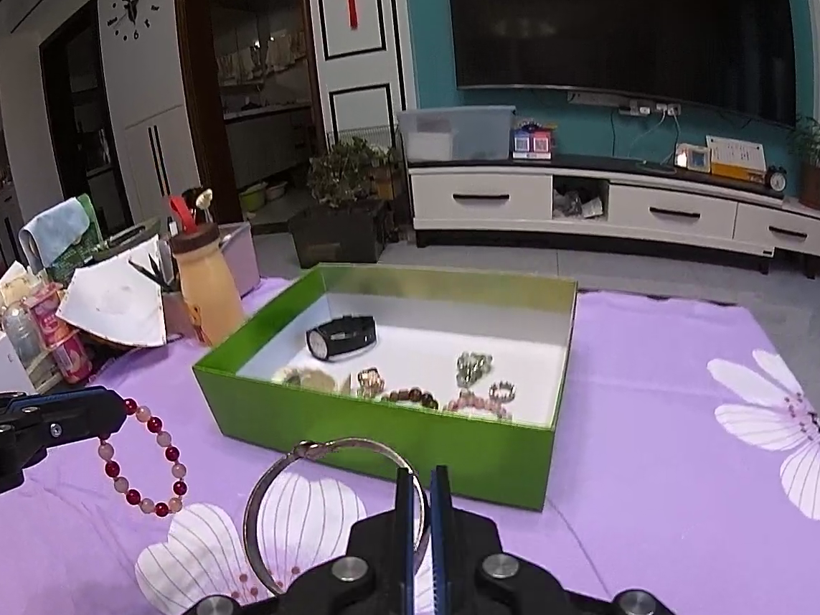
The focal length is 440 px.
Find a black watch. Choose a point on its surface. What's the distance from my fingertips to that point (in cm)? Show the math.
Where the fingertips would meet: at (427, 490), depth ≈ 12.9 cm
Black watch: at (343, 336), depth ≈ 47.4 cm
Ahead = object depth - fingertip depth = 47.4 - 12.9 = 34.5 cm
Right of the fingertips ≈ -8.9 cm
Down from the fingertips ≈ -7.1 cm
Straight-line distance = √(ahead² + right² + down²) = √(34.5² + (-8.9)² + (-7.1)²) = 36.3 cm
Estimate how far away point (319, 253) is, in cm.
187.5
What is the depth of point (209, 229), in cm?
44.6
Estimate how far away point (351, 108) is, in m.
1.92
